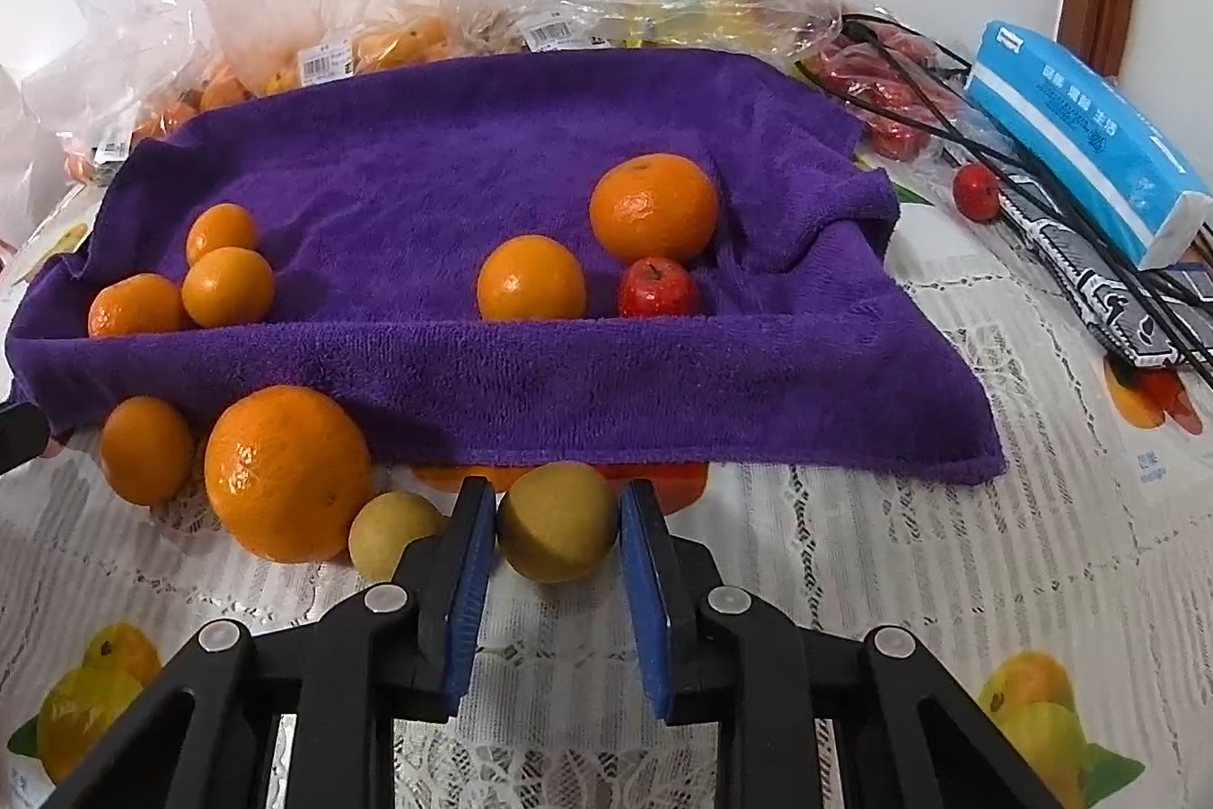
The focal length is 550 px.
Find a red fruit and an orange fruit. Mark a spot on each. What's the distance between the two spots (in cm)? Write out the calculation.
Red fruit: at (654, 285), depth: about 15.3 cm
Orange fruit: at (285, 463), depth: about 10.7 cm
Difference across the image: about 9.6 cm
Depth difference = 15.3 - 10.7 = 4.6 cm
Distance = sqrt(difference across the image^2 + depth difference^2) = sqrt(9.6^2 + 4.6^2) = 10.6 cm
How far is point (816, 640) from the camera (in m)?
0.07
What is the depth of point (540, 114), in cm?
26.9
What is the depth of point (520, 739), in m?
0.10
